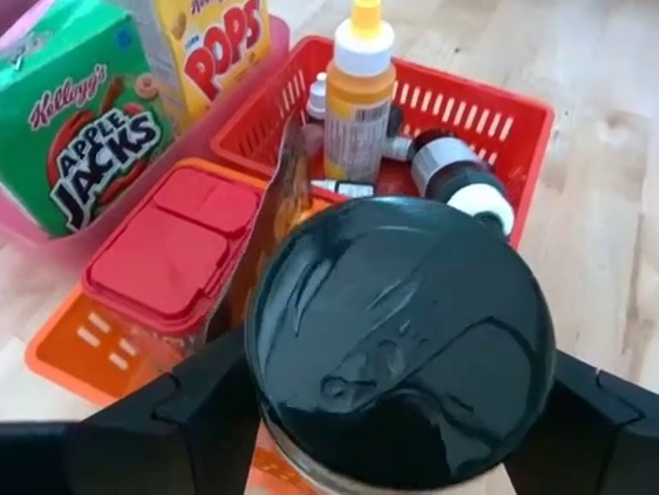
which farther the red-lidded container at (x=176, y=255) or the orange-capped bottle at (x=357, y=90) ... the orange-capped bottle
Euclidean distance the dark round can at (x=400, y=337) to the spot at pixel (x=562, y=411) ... 3 centimeters
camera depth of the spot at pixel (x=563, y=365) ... 8 centimeters
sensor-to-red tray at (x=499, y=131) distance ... 26 centimeters
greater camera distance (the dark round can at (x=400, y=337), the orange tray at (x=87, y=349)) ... the orange tray
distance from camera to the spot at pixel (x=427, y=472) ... 6 centimeters
